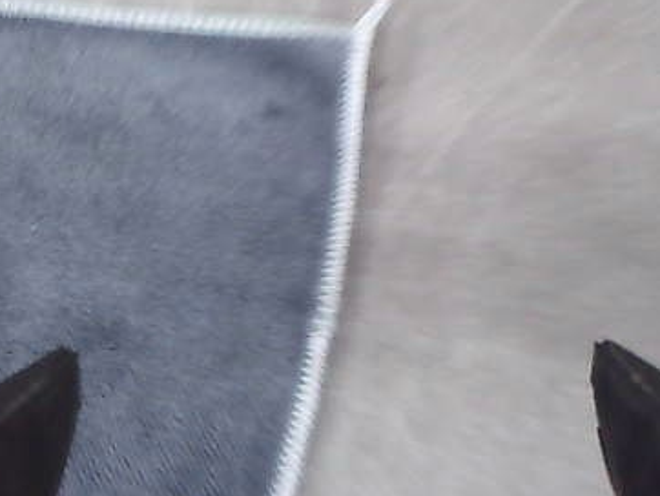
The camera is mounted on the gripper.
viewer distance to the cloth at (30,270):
11 in
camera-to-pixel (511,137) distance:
10 in
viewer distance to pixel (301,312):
10 in
